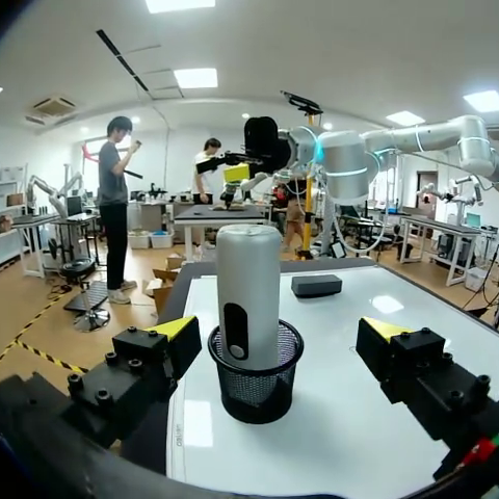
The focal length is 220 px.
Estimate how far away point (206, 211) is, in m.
1.887
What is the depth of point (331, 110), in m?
3.672
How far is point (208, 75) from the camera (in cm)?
225.6
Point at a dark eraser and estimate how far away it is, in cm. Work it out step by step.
Pixel: (306, 286)
Endpoints: (291, 288), (341, 284)
Span in pixels = √((341 − 291)² + (288 − 284)²) = 50 px
Actual span ≈ 11.4 cm
Depth = focal length × actual span ÷ span in pixels = 220 × 11.4 ÷ 50 = 50.2 cm
